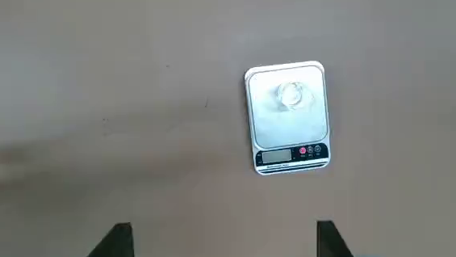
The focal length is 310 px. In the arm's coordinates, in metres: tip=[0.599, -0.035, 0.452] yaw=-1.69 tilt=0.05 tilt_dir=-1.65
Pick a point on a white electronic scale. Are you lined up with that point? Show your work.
White electronic scale: at (264, 124)
Spot straight below the gripper: (228, 116)
Error right in the image ≈ 0.066 m
Error up in the image ≈ -0.012 m
Image right, in the arm's axes = (cos(yaw), sin(yaw)) = (cos(-1.69), sin(-1.69)) = (-0.119, -0.993)
Image up, in the arm's axes = (-sin(yaw), cos(yaw)) = (0.993, -0.119)
Move = error right * image right + error up * image up = 0.066 * (-0.119, -0.993) + (-0.012) * (0.993, -0.119) = (-0.020, -0.064) m
New position = tip + move = (0.599, -0.035) + (-0.020, -0.064) = (0.579, -0.099) m
Distance to move = sqrt((-0.020)^2 + (-0.064)^2) = 0.067 m
Lined up (within 0.02 m)? 0.067 >= 0.02, so no
